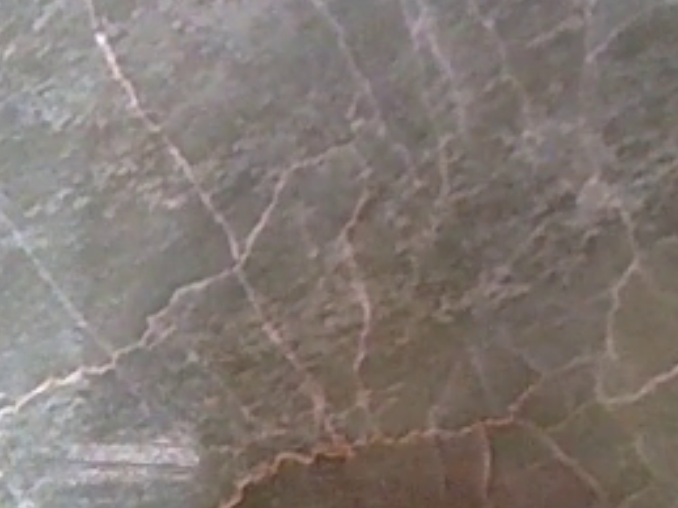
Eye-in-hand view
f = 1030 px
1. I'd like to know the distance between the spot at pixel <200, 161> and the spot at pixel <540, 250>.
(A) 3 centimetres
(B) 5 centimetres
(A)
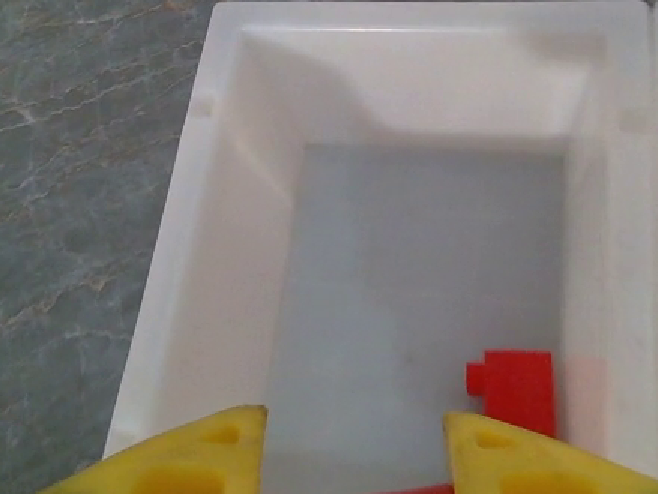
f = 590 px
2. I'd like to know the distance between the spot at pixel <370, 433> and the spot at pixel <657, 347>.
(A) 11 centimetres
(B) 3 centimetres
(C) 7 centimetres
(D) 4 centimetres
(A)
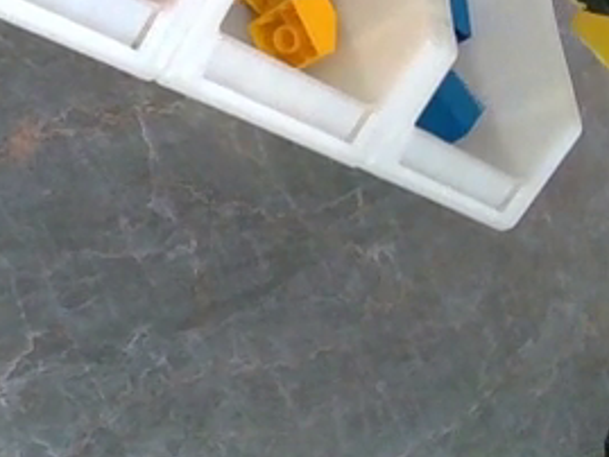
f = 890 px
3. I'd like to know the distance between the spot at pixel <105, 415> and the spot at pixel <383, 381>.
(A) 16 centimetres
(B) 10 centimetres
(A)
